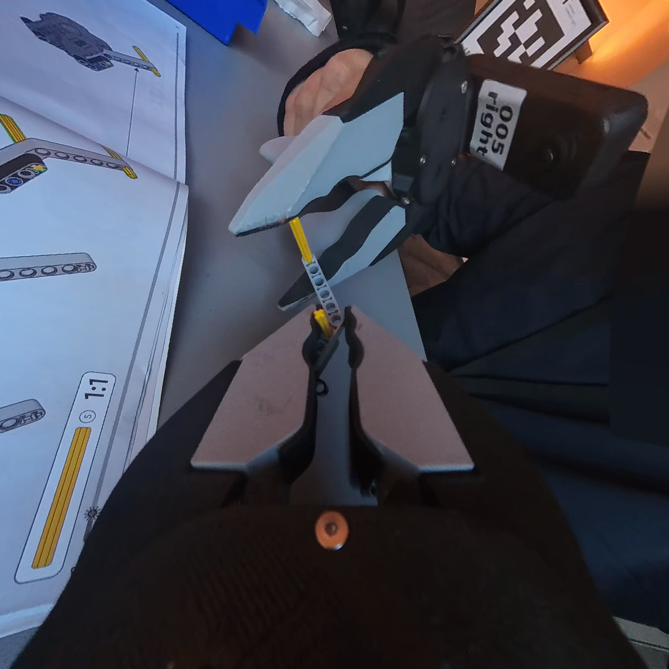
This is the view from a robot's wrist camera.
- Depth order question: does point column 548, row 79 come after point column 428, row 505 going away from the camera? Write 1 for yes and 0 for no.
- 1
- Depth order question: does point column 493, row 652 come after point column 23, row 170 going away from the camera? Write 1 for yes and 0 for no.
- 0
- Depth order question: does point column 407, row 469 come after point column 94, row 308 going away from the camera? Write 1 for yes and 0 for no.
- 0
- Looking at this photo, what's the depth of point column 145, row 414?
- 11.6 cm
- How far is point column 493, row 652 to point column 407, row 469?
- 2.9 cm
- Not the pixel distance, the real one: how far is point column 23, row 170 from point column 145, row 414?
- 10.3 cm
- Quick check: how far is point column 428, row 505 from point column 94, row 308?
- 13.7 cm
